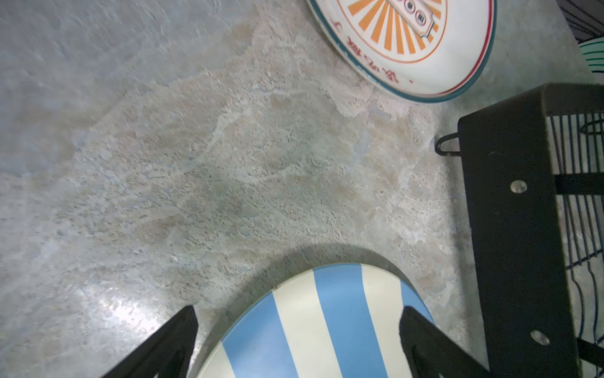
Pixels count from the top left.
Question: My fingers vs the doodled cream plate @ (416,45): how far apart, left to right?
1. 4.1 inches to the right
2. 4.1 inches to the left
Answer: 1

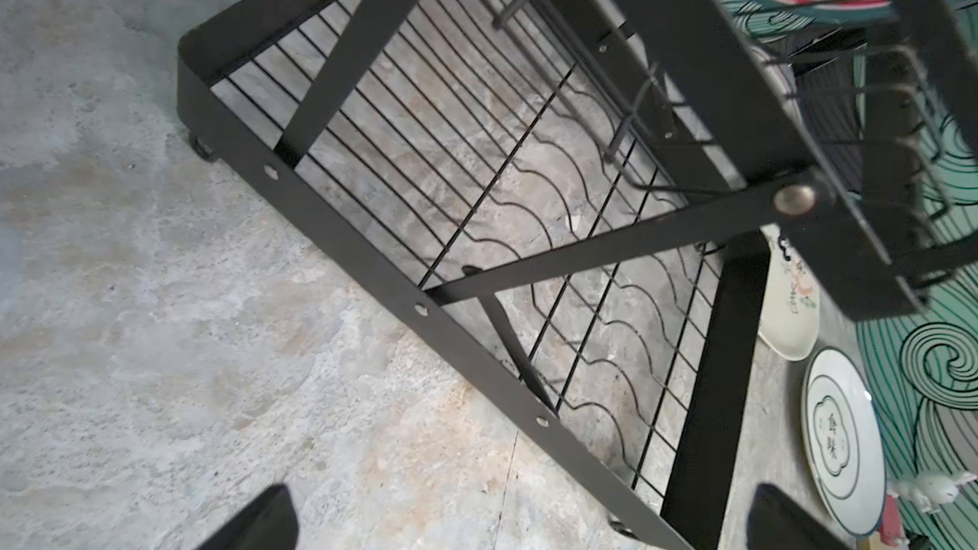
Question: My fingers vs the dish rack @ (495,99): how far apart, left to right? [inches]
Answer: 0.6 inches to the left

